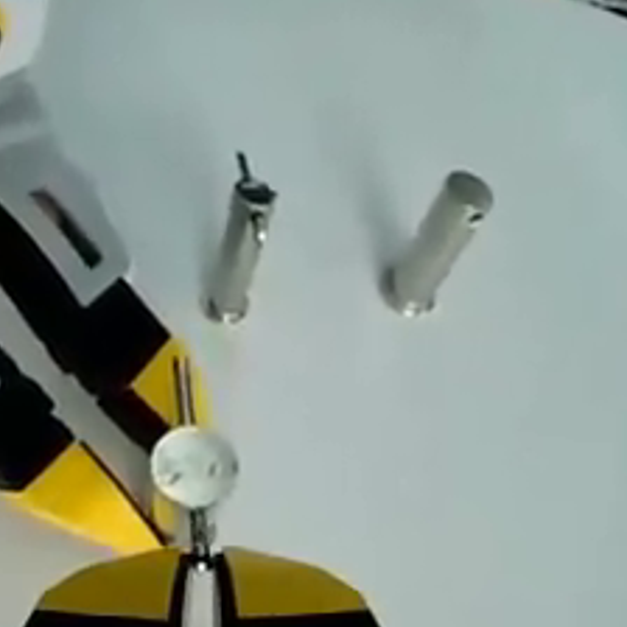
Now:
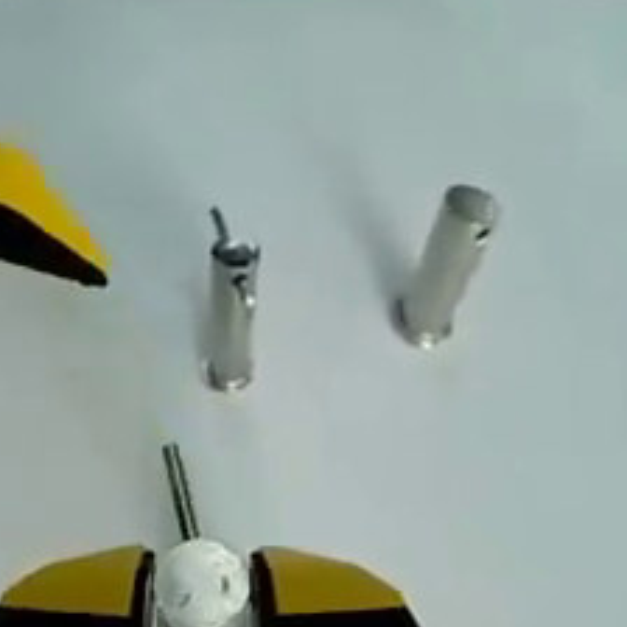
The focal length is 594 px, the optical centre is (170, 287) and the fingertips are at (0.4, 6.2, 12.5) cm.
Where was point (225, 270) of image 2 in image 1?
[245, 204]
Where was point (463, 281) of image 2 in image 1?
[450, 260]
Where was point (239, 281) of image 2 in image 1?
[256, 217]
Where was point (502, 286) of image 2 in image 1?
[485, 273]
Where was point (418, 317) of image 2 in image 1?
[405, 286]
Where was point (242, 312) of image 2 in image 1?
[251, 246]
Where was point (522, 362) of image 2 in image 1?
[492, 346]
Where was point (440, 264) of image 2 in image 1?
[433, 241]
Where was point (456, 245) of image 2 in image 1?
[450, 226]
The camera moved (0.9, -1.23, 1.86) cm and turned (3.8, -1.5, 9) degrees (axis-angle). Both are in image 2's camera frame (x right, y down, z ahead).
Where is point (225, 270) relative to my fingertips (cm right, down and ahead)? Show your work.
Match in image 1: (245, 204)
Lens distortion: small
Without the rotation = (245, 204) rotated by (-3.8, 1.5, -9) degrees = (249, 232)
Disparity in y = 232 - 270 = -38 px
Pixels from centre = 232 - 287 = -55 px
Depth = (focal length × move down - pixels from centre × move ahead) / disparity = (594 × (-1.23) - (-55) × 1.86) / (-38) = (-730.62 - (-102.3)) / (-38) = -628.32 / (-38) = 16.5 cm
Right of the camera = (x - centre x) × depth / focal length = (225 - 170) × 16.5 / 594 = 1.5 cm
Down from the camera = (y - centre y) × depth / focal length = (270 - 287) × 16.5 / 594 = -0.5 cm
Offset = (right, down, depth) - fingertips = (1.5, -0.5, 16.5) - (0.4, 6.2, 12.5) = (1.1, -6.7, 4.0) cm
Between the fingers? no
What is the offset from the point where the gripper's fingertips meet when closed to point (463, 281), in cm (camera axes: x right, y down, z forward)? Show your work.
Match in image 1: (450, 260)
Lens distortion: too large to triangulate
Depth ≈ 18.6 cm
Right of the camera ≈ 10.0 cm
Down from the camera ≈ -0.2 cm
Offset = (right, down, depth) - fingertips = (10.0, -0.2, 18.6) - (0.4, 6.2, 12.5) = (9.6, -6.4, 6.1) cm
Between the fingers? no
